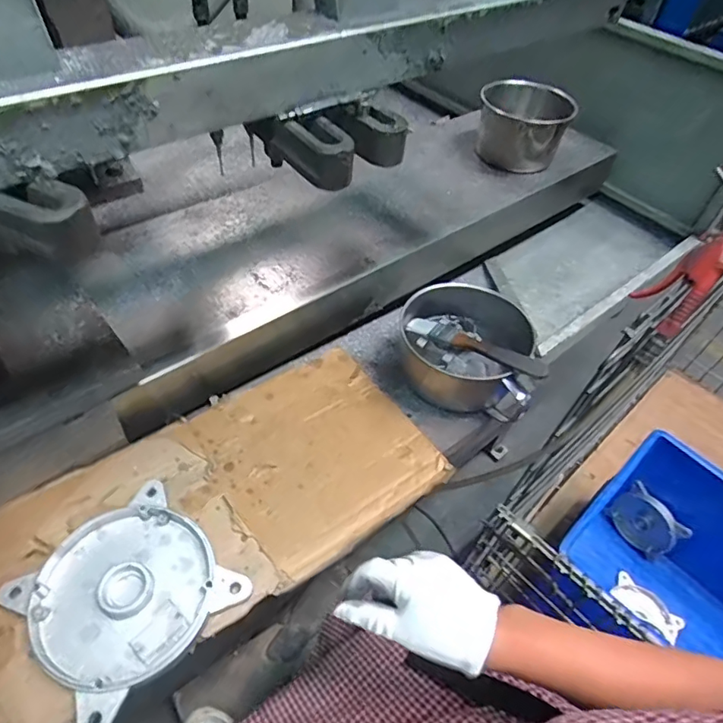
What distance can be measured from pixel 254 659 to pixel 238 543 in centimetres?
66.2

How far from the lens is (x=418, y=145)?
2.825 ft

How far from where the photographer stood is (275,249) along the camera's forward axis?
0.674 m

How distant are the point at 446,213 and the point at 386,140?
43.8cm

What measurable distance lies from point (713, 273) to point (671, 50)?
455 mm

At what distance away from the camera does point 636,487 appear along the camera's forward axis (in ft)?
3.680

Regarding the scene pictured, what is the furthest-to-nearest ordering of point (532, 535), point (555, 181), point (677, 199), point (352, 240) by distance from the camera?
point (677, 199), point (555, 181), point (532, 535), point (352, 240)

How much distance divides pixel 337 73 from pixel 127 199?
68.3cm

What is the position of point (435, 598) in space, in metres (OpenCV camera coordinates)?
(0.060, 0.190, 0.417)

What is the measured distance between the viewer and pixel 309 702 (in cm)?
57.6

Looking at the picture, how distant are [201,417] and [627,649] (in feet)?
1.440

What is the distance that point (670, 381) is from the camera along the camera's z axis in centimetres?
148.7

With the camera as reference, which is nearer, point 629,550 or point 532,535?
point 532,535

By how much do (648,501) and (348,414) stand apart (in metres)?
0.869

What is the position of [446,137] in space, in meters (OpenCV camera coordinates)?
(0.144, -0.381, 0.882)

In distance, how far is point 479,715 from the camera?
19.17 inches

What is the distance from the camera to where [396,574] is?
1.383 ft

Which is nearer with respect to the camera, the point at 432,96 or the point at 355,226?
the point at 355,226

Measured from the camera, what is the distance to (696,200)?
1.079m

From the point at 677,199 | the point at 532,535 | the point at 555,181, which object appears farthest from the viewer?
the point at 677,199

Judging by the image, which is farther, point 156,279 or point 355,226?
point 355,226

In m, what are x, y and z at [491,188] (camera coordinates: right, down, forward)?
(0.206, -0.273, 0.818)

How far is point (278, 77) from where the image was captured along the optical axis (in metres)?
0.327
